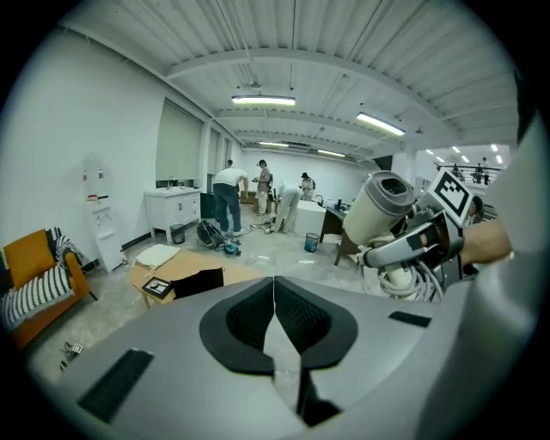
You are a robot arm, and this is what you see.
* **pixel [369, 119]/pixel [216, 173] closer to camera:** pixel [369, 119]
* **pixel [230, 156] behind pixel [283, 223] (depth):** 5.7ft
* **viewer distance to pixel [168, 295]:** 1.7ft
